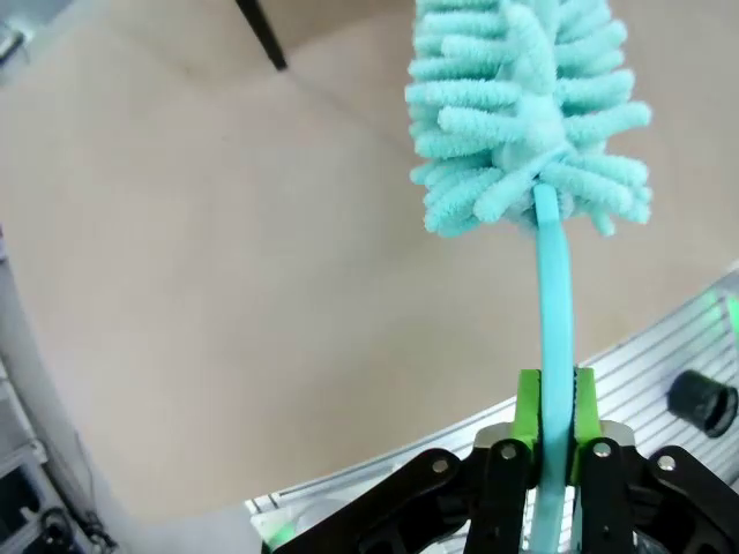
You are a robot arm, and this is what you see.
Find the real distance, not the image one, between the point at (456, 521) and the point at (261, 345). I need it in m.
0.254 m
Find the real distance, not the image one, between the point at (396, 197) and the point at (620, 309). I need it in m.
0.240 m
Find the real distance, not the image one, between the point at (301, 189) and the point at (120, 245). I need it in m.
0.157 m
what's the gap in depth from the point at (587, 165) to the point at (301, 189)
I need it in m.
0.211 m
I'd like the distance from the camera to the point at (120, 245). I need it in m.
0.291 m
what depth is the point at (456, 521) at
I need it in m.
0.105 m
